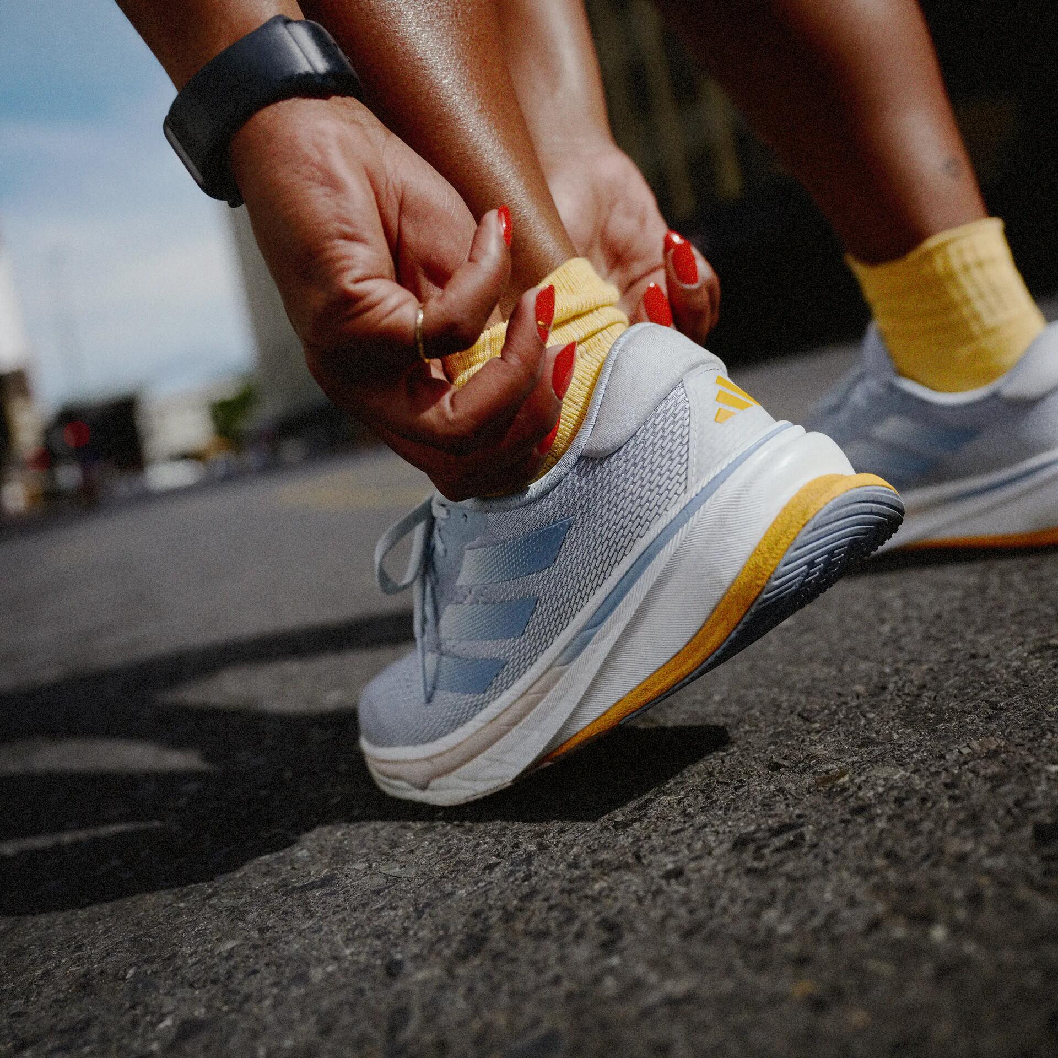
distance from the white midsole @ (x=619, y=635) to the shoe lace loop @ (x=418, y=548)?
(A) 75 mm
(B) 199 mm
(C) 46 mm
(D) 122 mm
D
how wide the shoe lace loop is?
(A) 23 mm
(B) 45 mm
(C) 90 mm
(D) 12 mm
A
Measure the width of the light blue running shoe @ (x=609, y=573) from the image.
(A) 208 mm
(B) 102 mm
B
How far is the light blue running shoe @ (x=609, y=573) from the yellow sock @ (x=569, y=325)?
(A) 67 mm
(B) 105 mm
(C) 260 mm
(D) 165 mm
B
